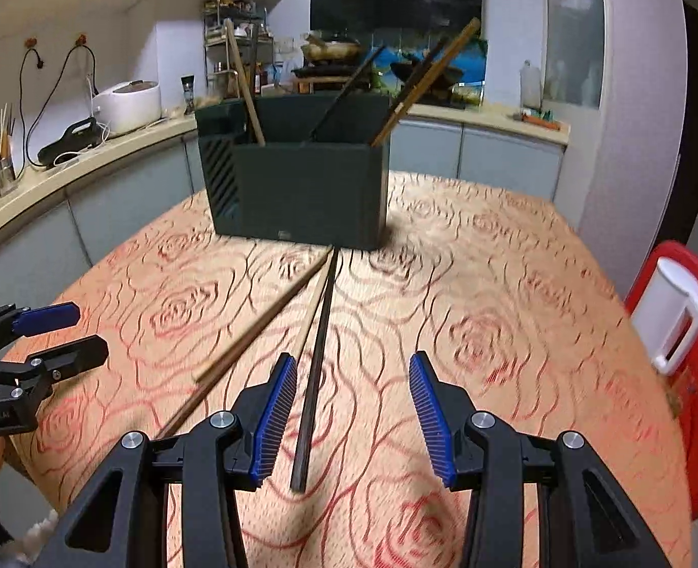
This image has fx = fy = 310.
Input: From the camera's point of view, is the spot at pixel (x=113, y=252) more than 200 millimeters away? Yes or no?
Output: Yes.
Input: How far do you reckon the spot at pixel (x=113, y=252) is from the spot at pixel (x=375, y=541)? Answer in a sentence.
Output: The real-world distance between the spot at pixel (x=113, y=252) and the spot at pixel (x=375, y=541) is approximately 449 millimeters.
Input: Determine the distance from the spot at pixel (x=372, y=217) to the spot at pixel (x=260, y=478). Reply in plain English.
Output: Straight-line distance, the spot at pixel (x=372, y=217) to the spot at pixel (x=260, y=478): 275 millimeters.
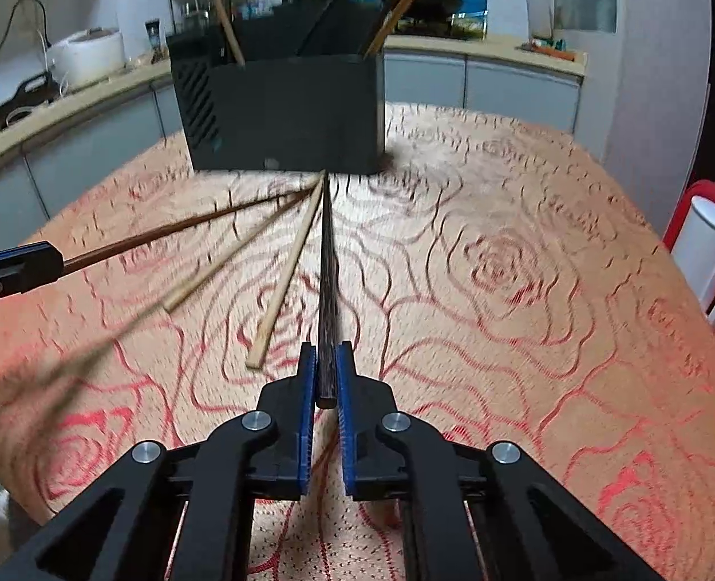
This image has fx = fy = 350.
Input: From the camera's point of view, is the spot at pixel (x=595, y=237) more than 100 millimeters away? Yes or no?
Output: Yes.
Input: How far do you reckon the spot at pixel (x=165, y=106) is from the spot at pixel (x=421, y=98)? Answer in a sentence.
Output: The real-world distance between the spot at pixel (x=165, y=106) and the spot at pixel (x=421, y=98) is approximately 792 millimeters.
Input: Determine the distance from the spot at pixel (x=552, y=245) to the spot at pixel (x=84, y=126). Reply in plain English.
Output: Straight-line distance, the spot at pixel (x=552, y=245) to the spot at pixel (x=84, y=126): 905 millimeters.
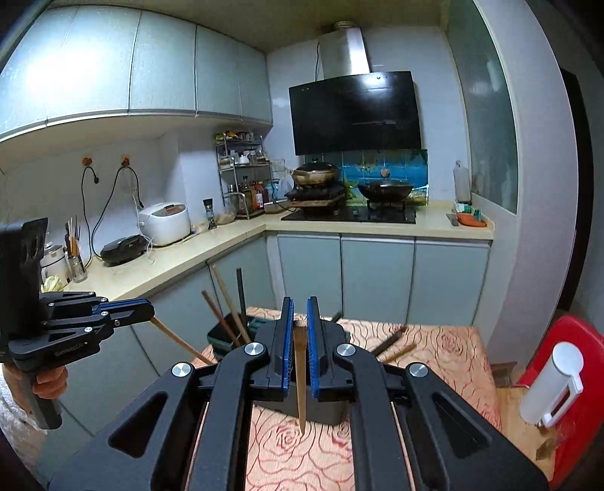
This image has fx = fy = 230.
Input: From the camera's point of view, is the spot at pixel (x=190, y=195) more than 1000 millimeters away? Yes or no?
Output: Yes.
Input: How far do you reckon the spot at pixel (x=190, y=195) is from the spot at pixel (x=248, y=233)? Answer in a sentence.
Output: The real-world distance between the spot at pixel (x=190, y=195) and the spot at pixel (x=248, y=233) is approximately 470 millimeters.
Input: Determine the distance from the spot at pixel (x=311, y=192) to the spot at pixel (x=247, y=160). Reply in plain English.
Output: Straight-line distance, the spot at pixel (x=311, y=192) to the spot at pixel (x=247, y=160): 538 millimeters.
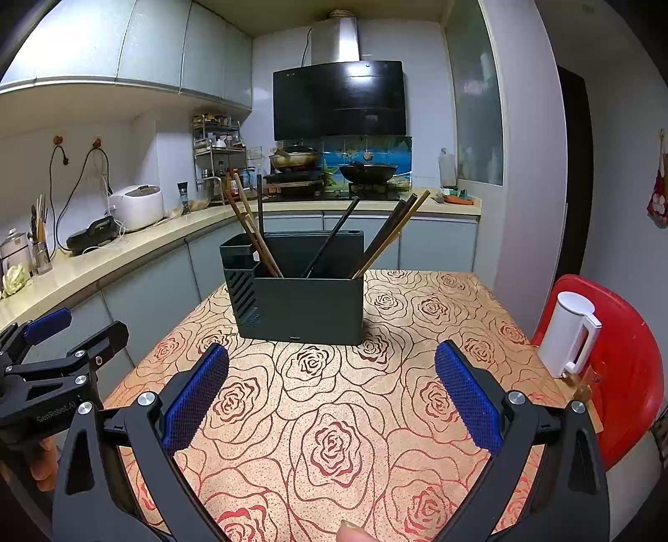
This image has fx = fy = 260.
Input: From the camera's point of view, is the spot at pixel (x=206, y=360) more than 50 millimeters away? Yes or no?
Output: Yes.
Input: How far do you reckon the spot at pixel (x=206, y=360) is from the spot at pixel (x=227, y=451)? Answer in a sentence.
Output: The real-world distance between the spot at pixel (x=206, y=360) and the spot at pixel (x=227, y=451) is approximately 209 millimeters.
Input: Determine the distance from the spot at pixel (x=238, y=78) to the spot at pixel (x=249, y=381). Reply in plain English.
Output: Straight-line distance, the spot at pixel (x=238, y=78) to the spot at pixel (x=249, y=381): 1853 millimeters.
